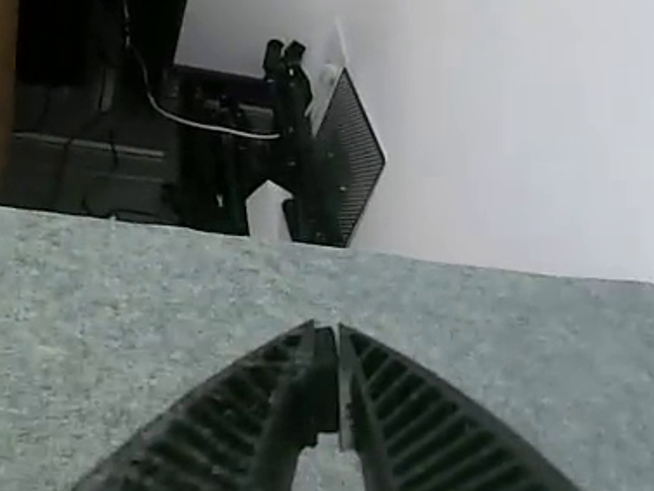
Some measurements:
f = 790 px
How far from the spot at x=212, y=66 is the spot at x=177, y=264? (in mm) 993 millimeters
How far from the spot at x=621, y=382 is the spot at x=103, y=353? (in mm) 314 millimeters
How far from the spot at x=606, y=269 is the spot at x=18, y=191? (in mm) 955 millimeters
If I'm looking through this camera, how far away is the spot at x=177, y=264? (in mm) 493 millimeters
